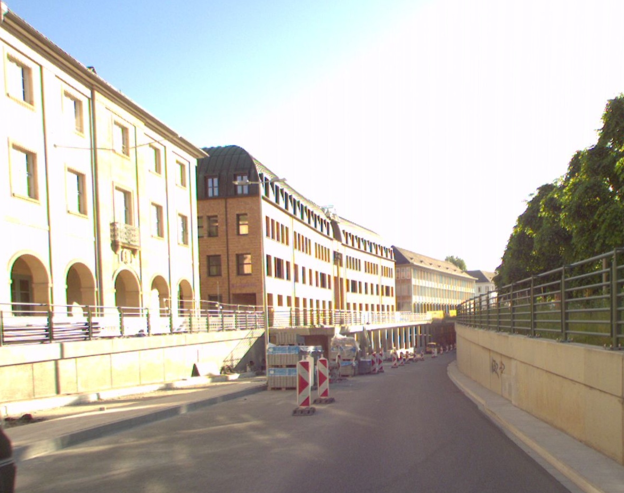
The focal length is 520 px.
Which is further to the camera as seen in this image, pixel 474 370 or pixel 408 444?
pixel 474 370

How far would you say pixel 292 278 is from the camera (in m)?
59.3

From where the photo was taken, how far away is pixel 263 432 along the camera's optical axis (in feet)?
29.2

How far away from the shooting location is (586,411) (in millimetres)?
6121

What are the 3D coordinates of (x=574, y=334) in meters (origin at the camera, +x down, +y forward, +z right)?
(1.37, 7.86, 4.30)

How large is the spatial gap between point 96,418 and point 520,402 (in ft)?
28.3

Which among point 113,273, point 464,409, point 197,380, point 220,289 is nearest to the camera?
point 464,409

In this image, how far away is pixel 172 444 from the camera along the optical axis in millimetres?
8074

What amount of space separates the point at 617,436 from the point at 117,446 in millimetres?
7144

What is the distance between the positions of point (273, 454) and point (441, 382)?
1485 centimetres

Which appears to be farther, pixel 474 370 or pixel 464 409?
pixel 474 370

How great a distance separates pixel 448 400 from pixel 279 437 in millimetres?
6363

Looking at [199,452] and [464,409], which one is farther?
[464,409]

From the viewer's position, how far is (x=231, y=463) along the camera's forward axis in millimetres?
6536

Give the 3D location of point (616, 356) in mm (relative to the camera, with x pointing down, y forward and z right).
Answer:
(1170, 5252, 3404)

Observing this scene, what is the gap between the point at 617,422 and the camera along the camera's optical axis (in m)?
5.14

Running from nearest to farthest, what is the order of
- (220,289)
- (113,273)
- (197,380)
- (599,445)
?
(599,445), (197,380), (113,273), (220,289)

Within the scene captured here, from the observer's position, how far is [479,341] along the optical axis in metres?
16.4

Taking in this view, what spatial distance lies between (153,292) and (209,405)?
26665mm

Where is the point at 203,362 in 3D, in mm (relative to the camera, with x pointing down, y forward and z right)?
(6084, 27749, -5647)

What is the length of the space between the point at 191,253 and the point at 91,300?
11.5 meters

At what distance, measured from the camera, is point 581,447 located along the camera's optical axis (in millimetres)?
5920

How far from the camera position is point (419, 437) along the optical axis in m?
7.80
